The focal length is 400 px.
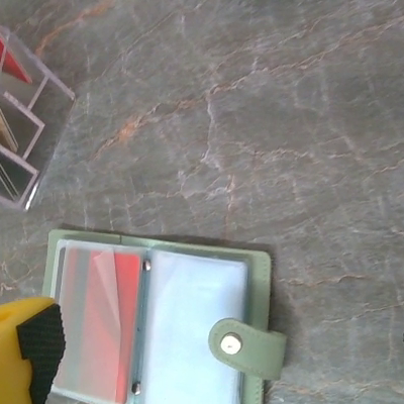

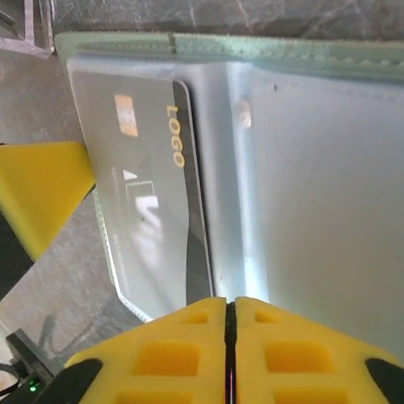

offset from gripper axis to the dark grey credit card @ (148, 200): left by 1 inch, then up by 1 inch
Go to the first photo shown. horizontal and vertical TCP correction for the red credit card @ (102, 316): left by 3 inches, then down by 5 inches
